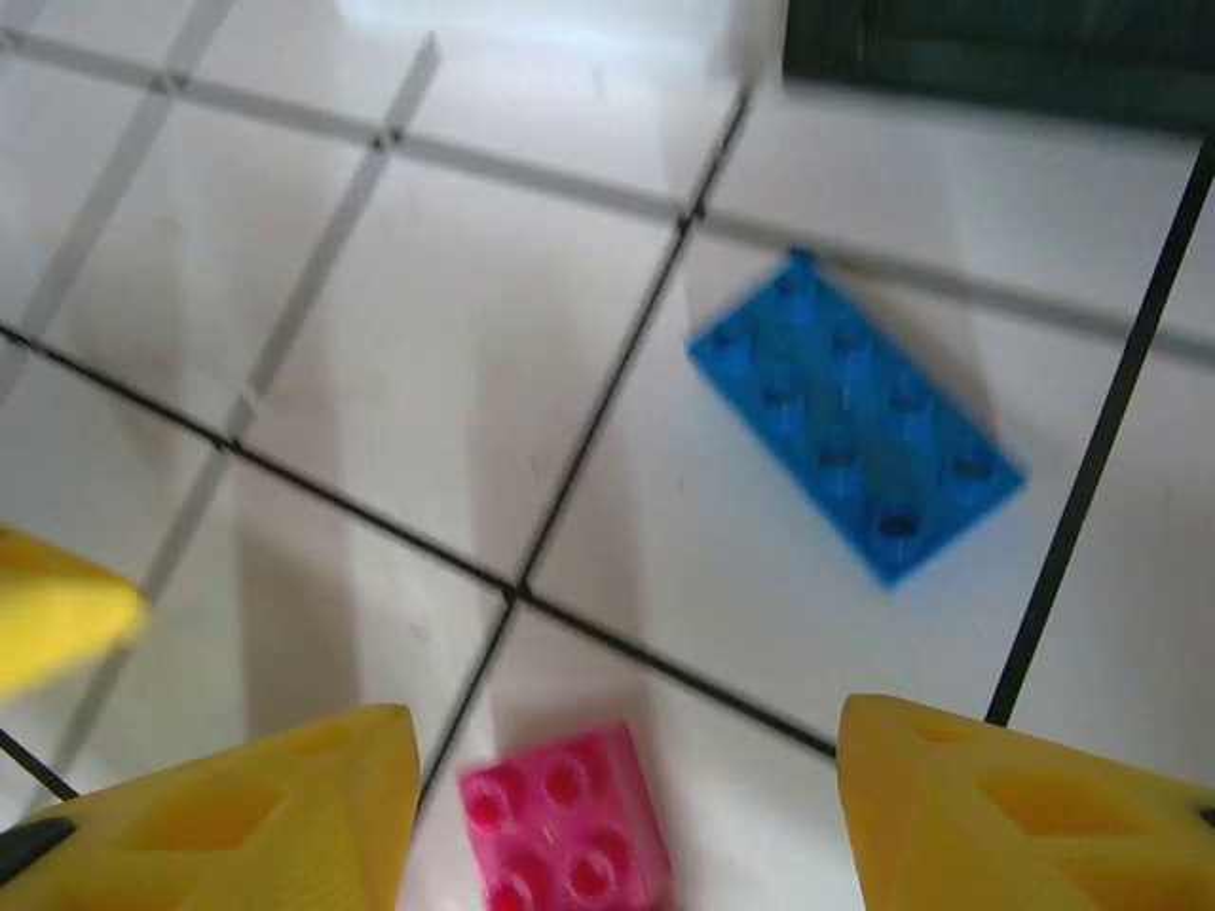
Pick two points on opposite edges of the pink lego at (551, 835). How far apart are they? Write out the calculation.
Physical span: about 3.6 cm
Opposite edges: (476, 853), (655, 812)
Span in the image = sqrt((655 - 476)^2 + (853 - 812)^2) = 184 px
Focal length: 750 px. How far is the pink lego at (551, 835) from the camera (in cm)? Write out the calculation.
Depth = focal length * physical span / span in the image = 750 * 3.6 / 184 = 14.7 cm
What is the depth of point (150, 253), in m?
0.239
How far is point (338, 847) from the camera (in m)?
0.069
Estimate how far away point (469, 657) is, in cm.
17.3
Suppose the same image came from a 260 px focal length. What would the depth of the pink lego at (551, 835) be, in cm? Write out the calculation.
Depth = focal length * physical span / span in the image = 260 * 3.6 / 184 = 5.1 cm
